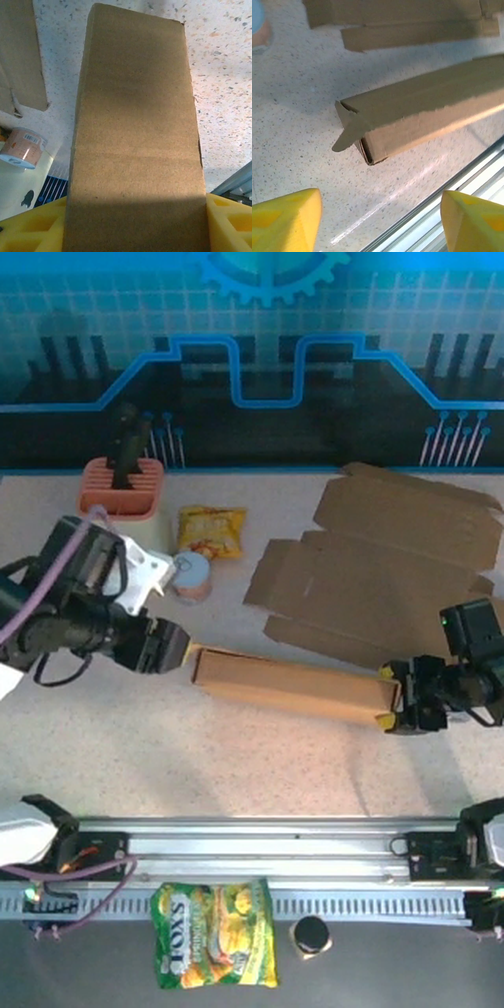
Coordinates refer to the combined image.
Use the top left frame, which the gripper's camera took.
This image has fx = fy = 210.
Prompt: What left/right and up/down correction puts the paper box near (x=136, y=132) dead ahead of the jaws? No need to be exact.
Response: 0.00m to the left / 0.04m up

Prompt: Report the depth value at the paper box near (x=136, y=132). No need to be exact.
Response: 0.08m

